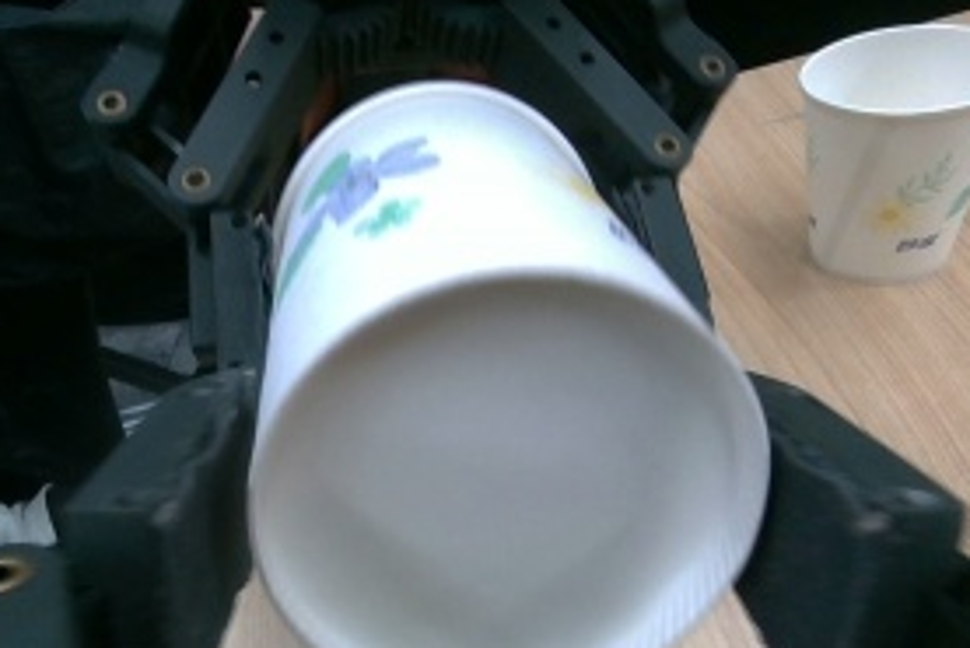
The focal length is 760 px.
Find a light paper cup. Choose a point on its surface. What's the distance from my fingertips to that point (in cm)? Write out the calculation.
Where the fingertips would meet: pixel (475, 425), depth: about 11.2 cm
Light paper cup: pixel (908, 85), depth: about 30.7 cm
Forward = object depth - fingertip depth = 30.7 - 11.2 = 19.5 cm
Right of the fingertips: about 19.2 cm
Down from the fingertips: about -12.7 cm
Straight-line distance = sqrt(forward^2 + right^2 + down^2) = sqrt(19.5^2 + 19.2^2 + (-12.7)^2) = 30.2 cm
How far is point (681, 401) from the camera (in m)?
0.072
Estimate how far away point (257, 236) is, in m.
0.133
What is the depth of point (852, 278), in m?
0.316
